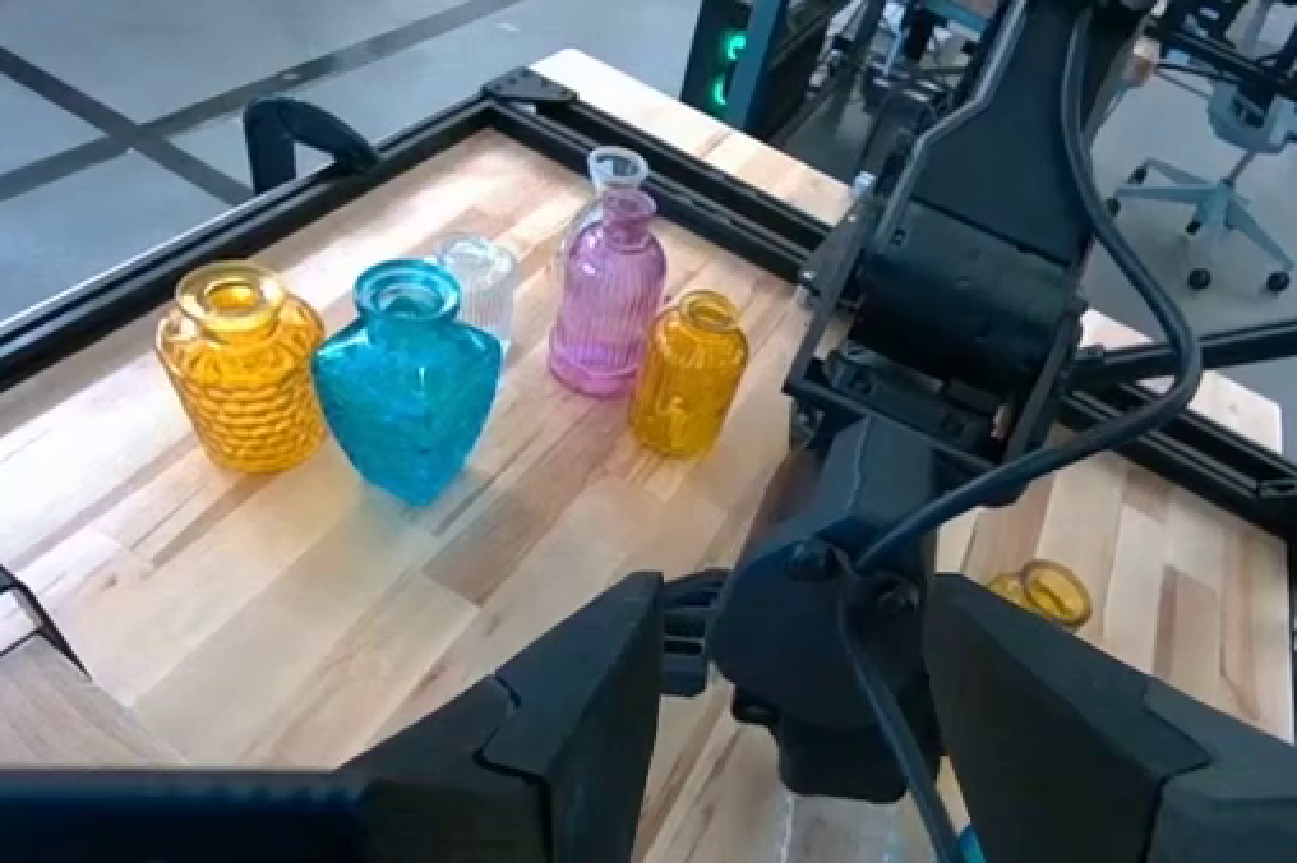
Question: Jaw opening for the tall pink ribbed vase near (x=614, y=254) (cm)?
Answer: 5.6 cm

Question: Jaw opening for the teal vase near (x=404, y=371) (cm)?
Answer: 7.9 cm

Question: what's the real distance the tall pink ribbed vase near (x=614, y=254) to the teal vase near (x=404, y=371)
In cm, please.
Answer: 15.2 cm

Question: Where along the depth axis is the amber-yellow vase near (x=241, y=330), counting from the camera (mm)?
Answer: 382 mm

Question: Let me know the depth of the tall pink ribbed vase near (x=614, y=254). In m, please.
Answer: 0.481 m

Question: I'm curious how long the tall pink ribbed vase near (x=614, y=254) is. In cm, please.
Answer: 12.8 cm

